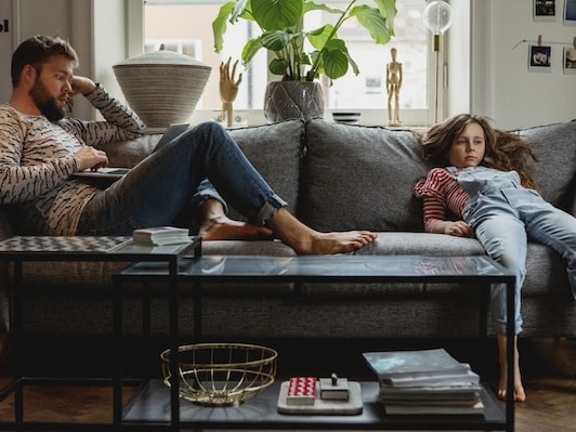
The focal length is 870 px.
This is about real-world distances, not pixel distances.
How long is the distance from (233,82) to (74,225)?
137 centimetres

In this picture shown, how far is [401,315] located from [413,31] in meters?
1.94

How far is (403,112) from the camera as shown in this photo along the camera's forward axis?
403 cm

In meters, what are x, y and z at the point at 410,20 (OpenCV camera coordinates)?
(0.57, -0.91, 4.04)

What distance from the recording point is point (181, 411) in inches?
72.7

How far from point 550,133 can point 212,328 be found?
4.71 feet

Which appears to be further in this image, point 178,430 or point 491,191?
point 491,191

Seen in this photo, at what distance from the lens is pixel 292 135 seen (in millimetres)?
3131

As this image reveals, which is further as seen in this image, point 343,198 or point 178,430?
point 343,198

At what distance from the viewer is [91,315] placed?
101 inches

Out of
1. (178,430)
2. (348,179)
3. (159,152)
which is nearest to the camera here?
(178,430)

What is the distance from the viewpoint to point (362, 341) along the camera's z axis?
298 centimetres

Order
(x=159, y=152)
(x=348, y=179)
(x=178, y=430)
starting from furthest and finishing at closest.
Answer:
(x=348, y=179) > (x=159, y=152) > (x=178, y=430)

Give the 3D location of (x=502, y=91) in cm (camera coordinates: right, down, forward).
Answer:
(91, -53, 369)

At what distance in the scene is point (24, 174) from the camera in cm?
261

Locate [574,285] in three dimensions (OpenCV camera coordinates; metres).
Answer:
(0.82, 0.20, 2.47)

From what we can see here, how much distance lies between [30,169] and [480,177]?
4.74ft

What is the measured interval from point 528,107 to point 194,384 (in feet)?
7.35

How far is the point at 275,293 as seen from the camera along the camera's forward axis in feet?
8.23

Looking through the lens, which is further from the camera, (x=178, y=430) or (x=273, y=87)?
(x=273, y=87)

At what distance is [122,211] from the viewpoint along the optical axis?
261cm

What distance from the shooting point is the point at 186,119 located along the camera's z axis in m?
3.72

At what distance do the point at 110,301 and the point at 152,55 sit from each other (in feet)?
4.50
